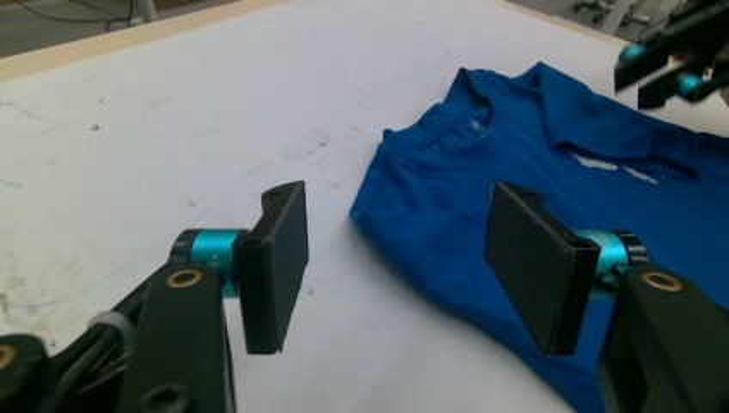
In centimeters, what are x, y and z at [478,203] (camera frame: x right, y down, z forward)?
(7.2, -0.2, 23.6)

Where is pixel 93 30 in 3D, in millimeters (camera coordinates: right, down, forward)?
(-1247, -812, 1703)

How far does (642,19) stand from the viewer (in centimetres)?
258.0

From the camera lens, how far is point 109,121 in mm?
252

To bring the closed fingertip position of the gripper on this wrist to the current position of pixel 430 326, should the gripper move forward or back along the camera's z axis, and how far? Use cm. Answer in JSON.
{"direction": "forward", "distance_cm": 6.5}

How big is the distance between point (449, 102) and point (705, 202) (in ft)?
0.65

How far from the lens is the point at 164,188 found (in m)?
0.22

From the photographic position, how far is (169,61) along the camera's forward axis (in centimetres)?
31.5

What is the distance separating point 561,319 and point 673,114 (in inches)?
15.92

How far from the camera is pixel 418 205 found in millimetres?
228

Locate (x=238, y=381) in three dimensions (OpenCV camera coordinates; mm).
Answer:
(-51, 70, 150)

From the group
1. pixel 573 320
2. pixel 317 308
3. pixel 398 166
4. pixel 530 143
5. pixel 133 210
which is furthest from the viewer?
pixel 530 143

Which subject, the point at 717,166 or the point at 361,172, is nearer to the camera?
the point at 361,172

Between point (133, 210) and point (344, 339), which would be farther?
point (133, 210)

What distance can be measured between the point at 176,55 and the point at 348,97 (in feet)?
0.51

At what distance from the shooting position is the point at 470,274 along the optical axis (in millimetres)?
193

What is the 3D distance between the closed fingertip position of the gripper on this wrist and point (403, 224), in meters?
0.08

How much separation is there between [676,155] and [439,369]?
282 mm

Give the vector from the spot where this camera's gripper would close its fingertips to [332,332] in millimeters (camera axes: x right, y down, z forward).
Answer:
(-24, 55, 57)

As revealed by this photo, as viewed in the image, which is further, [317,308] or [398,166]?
[398,166]

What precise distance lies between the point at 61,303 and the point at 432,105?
277 millimetres

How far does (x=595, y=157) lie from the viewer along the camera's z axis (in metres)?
0.29

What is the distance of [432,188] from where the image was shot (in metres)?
0.24

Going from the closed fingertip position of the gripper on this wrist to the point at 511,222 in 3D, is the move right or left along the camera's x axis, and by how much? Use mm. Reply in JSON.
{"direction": "right", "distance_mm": 28}

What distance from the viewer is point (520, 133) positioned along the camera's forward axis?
0.973ft

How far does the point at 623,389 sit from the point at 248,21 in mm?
430

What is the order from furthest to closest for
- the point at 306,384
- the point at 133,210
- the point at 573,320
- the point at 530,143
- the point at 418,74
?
the point at 418,74, the point at 530,143, the point at 133,210, the point at 306,384, the point at 573,320
